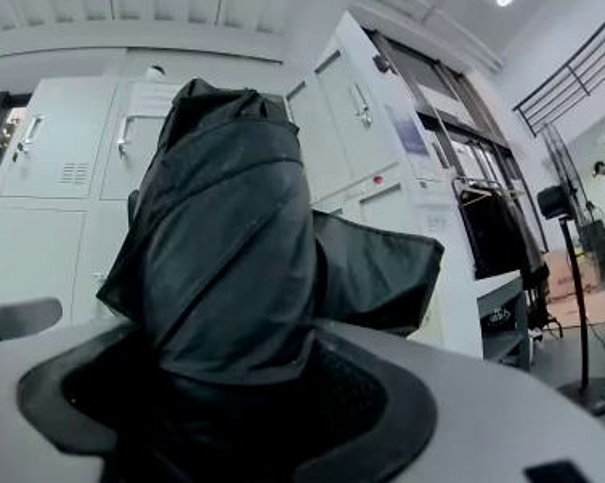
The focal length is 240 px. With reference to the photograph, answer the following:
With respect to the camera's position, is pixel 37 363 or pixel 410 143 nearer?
pixel 37 363

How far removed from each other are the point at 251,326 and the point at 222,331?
0.035ft

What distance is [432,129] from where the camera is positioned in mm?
2790

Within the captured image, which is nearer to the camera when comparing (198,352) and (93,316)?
(198,352)

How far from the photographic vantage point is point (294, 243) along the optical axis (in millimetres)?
100

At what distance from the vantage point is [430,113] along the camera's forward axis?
2700 mm

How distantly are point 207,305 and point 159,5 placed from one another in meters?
1.925

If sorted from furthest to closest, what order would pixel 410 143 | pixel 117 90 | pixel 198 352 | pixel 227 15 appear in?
pixel 410 143 → pixel 227 15 → pixel 117 90 → pixel 198 352

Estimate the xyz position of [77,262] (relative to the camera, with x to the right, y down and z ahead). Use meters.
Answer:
(-0.465, 0.067, 0.375)

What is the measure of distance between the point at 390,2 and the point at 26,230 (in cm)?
503.6

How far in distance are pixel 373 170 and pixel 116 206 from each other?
0.604m

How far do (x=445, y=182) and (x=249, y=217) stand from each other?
6.991ft

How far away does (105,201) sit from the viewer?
0.429 metres

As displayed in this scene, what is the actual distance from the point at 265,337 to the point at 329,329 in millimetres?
28

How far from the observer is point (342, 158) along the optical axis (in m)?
0.626

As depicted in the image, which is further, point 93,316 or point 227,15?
point 227,15

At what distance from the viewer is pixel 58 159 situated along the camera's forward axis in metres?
0.382

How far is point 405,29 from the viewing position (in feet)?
10.454

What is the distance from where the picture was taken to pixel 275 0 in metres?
1.147

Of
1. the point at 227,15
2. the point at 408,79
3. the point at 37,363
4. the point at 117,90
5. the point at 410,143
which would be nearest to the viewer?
the point at 37,363

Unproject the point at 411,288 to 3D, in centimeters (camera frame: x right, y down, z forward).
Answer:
(5.2, 2.2, 11.9)

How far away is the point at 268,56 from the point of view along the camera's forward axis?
139.1 cm

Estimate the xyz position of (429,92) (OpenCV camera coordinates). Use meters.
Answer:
(1.984, -2.033, 3.171)
